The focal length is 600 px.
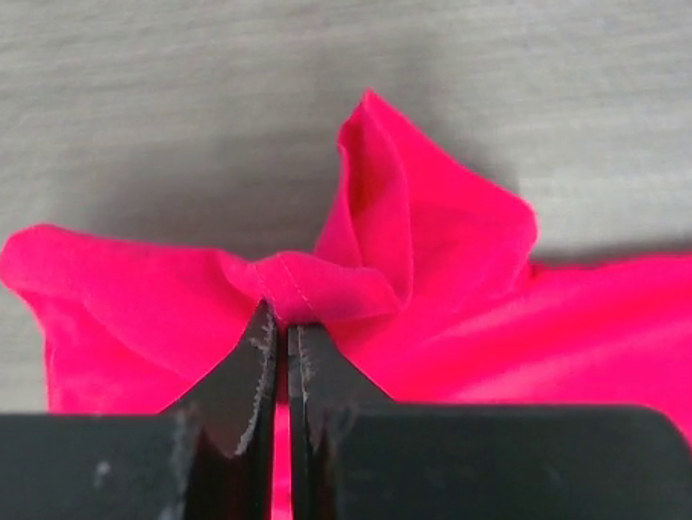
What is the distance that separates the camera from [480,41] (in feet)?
0.692

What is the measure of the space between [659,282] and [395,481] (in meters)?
0.209

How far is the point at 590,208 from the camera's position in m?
0.218

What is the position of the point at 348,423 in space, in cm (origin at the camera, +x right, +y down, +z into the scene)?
(0.0, 1.0, 3.7)

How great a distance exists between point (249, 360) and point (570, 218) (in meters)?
0.155

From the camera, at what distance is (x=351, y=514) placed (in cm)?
3.4

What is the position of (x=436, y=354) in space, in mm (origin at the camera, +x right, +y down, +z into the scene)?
(32, 34, 217)

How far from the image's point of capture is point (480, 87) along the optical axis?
214 mm

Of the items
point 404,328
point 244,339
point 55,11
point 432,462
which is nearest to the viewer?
point 432,462

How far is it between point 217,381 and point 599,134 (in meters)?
0.173

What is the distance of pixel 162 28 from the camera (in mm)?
224

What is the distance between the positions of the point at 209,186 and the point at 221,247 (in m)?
0.025

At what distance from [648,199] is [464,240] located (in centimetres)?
6.8

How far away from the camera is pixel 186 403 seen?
84 millimetres

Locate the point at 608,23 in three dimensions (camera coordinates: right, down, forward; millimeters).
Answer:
(88, -80, 205)

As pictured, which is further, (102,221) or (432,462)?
(102,221)

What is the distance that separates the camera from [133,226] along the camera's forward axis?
0.242 meters

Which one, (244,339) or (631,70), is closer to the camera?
(244,339)

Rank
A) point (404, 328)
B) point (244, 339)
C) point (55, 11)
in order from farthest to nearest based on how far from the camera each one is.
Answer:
1. point (55, 11)
2. point (404, 328)
3. point (244, 339)

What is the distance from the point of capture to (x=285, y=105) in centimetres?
22.4

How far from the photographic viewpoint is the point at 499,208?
0.676 ft

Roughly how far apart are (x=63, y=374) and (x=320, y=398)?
7.24 inches
